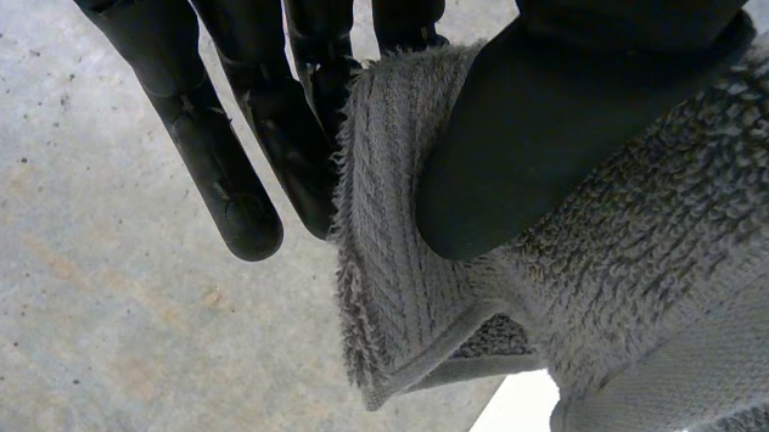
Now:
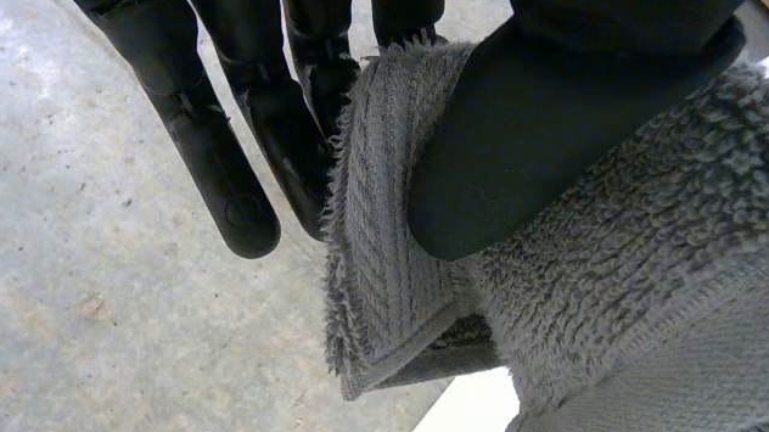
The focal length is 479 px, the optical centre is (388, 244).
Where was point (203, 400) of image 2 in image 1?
[316, 370]
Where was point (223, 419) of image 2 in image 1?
[334, 385]
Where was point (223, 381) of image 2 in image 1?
[329, 352]
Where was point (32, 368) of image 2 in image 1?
[174, 354]
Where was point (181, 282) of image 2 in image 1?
[283, 269]
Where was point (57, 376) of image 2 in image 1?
[195, 359]
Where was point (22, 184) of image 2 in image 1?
[138, 197]
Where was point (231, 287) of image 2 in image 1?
[326, 269]
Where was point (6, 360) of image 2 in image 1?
[153, 349]
